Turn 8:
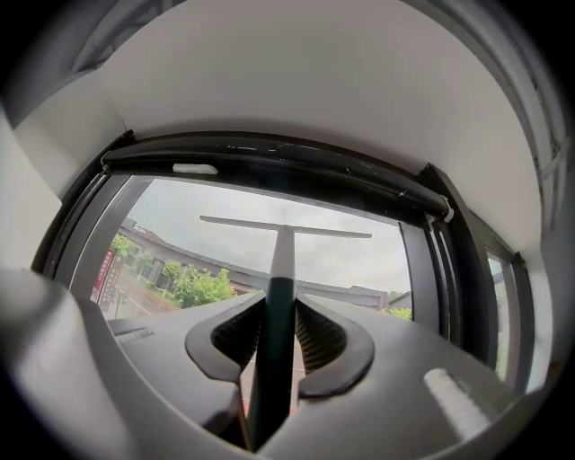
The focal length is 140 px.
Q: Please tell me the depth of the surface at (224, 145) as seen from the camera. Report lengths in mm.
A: 158 mm
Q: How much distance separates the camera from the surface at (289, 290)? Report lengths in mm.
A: 95 mm
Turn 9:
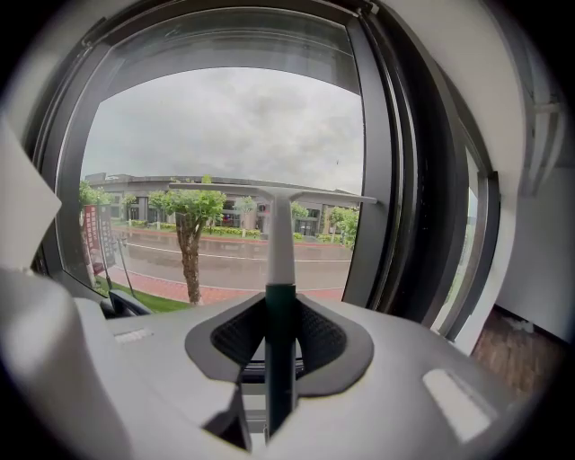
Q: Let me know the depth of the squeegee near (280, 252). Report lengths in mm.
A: 105 mm
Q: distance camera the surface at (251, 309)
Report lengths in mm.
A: 77 mm
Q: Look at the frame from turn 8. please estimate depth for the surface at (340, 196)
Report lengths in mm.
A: 167 mm
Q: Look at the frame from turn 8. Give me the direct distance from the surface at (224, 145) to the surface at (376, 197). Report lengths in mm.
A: 219 mm
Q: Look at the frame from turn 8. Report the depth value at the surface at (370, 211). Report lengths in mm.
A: 165 mm
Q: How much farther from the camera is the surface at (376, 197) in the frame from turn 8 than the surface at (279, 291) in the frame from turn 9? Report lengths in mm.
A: 70 mm
